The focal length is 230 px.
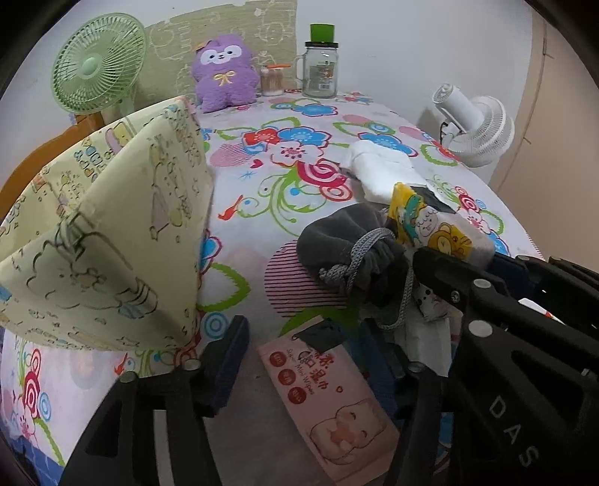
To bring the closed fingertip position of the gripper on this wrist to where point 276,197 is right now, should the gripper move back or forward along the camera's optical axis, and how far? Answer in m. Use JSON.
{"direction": "forward", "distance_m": 0.062}

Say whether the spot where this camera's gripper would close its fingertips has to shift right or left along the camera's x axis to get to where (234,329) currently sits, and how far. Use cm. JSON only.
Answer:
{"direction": "left", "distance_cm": 3.1}

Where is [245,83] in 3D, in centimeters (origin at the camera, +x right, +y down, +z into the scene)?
(-11.9, -37.3, 36.7)

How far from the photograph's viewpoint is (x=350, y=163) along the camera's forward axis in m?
0.20

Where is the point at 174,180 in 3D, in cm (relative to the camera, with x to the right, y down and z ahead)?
(-6.9, -4.4, 10.6)

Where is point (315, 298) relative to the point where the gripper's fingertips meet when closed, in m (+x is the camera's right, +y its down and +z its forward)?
(0.009, -0.012, 0.006)

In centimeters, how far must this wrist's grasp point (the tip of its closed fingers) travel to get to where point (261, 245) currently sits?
6.2

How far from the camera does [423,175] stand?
0.22m

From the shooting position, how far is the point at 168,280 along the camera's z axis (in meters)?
0.09

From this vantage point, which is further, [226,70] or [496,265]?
[226,70]

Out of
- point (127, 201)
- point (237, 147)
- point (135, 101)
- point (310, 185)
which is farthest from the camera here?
point (135, 101)

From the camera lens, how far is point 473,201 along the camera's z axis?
0.20 m

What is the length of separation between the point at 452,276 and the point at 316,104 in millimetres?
436

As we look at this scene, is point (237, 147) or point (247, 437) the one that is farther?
point (237, 147)

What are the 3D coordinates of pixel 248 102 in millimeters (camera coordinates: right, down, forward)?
(-112, -337, 394)

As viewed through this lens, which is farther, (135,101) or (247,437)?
(135,101)

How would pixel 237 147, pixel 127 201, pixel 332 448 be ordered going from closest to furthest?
pixel 127 201 → pixel 332 448 → pixel 237 147

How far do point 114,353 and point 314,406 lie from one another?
135 mm

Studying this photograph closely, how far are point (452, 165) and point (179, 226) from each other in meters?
0.33

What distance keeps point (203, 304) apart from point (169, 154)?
0.09m

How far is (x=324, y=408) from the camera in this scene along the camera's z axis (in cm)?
9.7

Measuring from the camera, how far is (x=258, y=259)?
155mm

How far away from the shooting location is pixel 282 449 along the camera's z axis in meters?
0.09

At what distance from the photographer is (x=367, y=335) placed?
101 mm

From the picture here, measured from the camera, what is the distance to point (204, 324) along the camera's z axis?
0.13 metres

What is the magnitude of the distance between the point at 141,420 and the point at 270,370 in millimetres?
72

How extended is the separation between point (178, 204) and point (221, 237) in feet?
0.19
